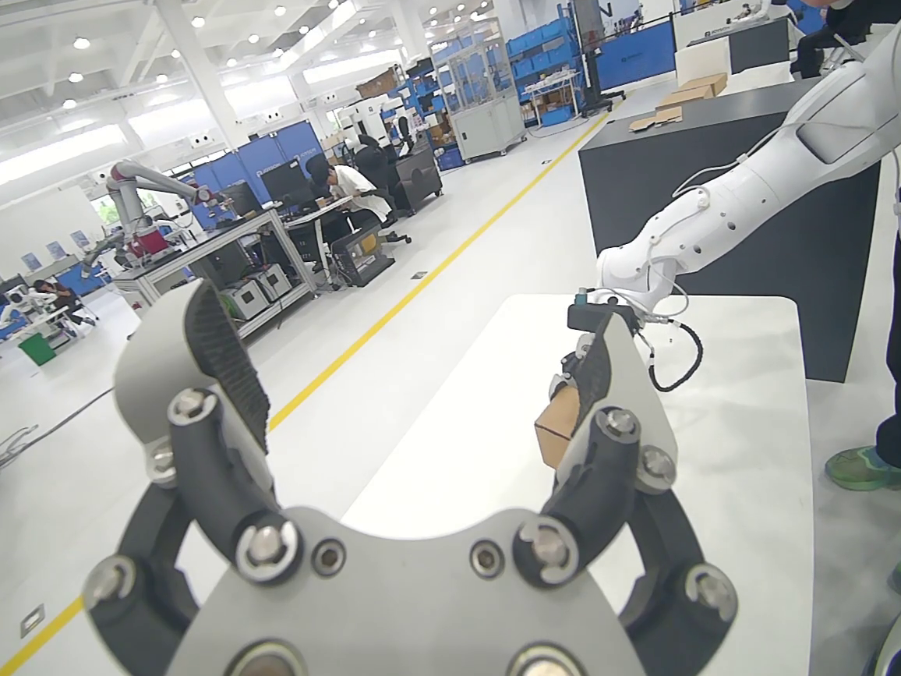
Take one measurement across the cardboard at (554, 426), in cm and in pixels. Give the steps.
True size ≈ 10.4 cm
Edge pixels: (542, 456), (571, 385)
Size in pixels = √((571 − 542)² + (456 − 385)²) = 77 px
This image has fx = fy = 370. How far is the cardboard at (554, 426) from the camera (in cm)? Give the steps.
Distance from the camera = focal length × true size / size in pixels = 370 × 10.4 / 77 = 50.0 cm
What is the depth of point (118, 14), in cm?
494.4
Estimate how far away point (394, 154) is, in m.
4.46
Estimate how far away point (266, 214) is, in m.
3.12
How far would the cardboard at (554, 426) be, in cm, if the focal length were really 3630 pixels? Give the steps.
Distance from the camera = focal length × true size / size in pixels = 3630 × 10.4 / 77 = 490.3 cm
